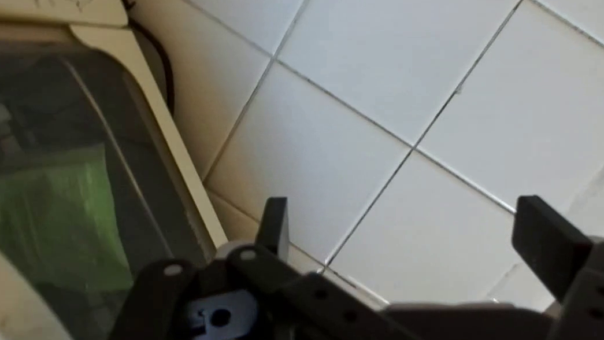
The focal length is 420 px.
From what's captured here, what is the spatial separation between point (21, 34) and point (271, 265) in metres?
0.179

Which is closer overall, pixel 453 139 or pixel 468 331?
pixel 468 331

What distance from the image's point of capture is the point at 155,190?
26.1 centimetres

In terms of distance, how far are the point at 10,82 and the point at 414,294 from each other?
0.271 meters

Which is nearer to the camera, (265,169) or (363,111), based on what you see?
(363,111)

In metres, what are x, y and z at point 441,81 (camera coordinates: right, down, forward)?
(0.089, -0.056, 0.263)

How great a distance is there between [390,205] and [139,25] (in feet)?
0.706

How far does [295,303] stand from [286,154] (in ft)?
0.705

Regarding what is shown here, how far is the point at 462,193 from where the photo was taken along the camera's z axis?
0.913 ft

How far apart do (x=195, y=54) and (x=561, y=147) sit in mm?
248

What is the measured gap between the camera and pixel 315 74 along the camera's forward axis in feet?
0.921

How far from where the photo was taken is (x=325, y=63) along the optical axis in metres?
0.277

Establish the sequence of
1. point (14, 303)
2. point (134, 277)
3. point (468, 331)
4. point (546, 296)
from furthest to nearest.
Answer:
1. point (546, 296)
2. point (134, 277)
3. point (14, 303)
4. point (468, 331)

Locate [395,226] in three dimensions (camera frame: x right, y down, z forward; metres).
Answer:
(0.065, 0.039, 0.295)

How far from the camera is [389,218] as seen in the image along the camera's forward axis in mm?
295

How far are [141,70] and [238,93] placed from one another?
6.3cm

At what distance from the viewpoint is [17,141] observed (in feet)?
0.637

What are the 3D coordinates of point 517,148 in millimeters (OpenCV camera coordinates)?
(137, -13, 263)

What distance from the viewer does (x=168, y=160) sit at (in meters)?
0.276

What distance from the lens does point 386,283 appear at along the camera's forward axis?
30.7cm

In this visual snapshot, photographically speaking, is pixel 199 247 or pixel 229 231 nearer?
pixel 199 247

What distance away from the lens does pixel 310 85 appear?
28.4 cm

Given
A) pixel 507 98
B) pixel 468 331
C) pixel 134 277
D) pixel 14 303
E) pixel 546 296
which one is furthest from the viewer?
pixel 546 296
